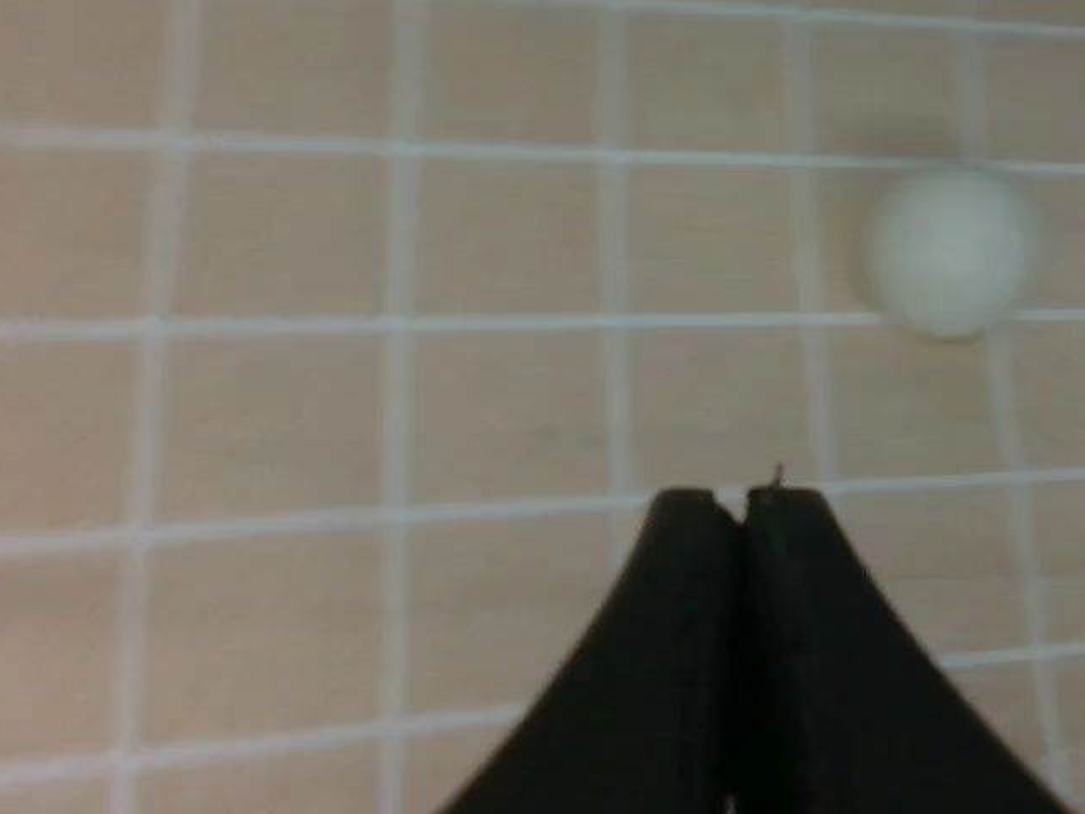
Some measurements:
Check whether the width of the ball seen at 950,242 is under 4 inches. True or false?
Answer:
true
